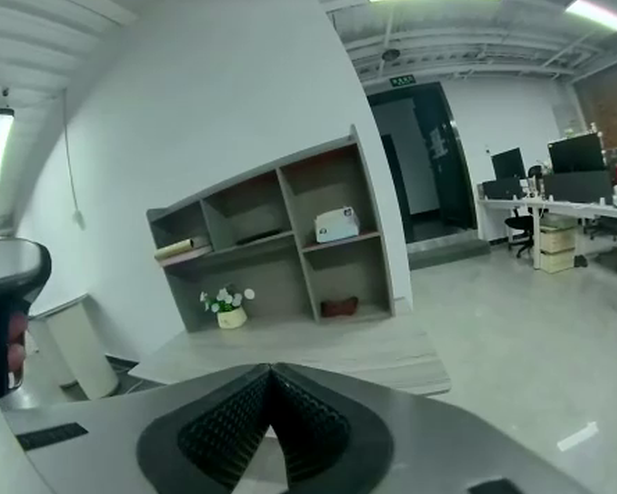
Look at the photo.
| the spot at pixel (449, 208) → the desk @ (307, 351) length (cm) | 376.4 |
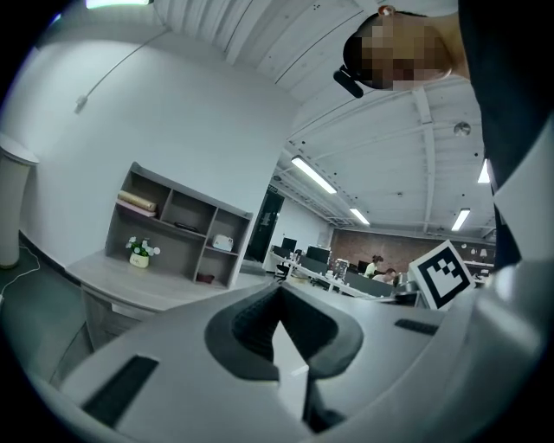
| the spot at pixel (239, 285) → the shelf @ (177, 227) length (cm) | 228.2 |
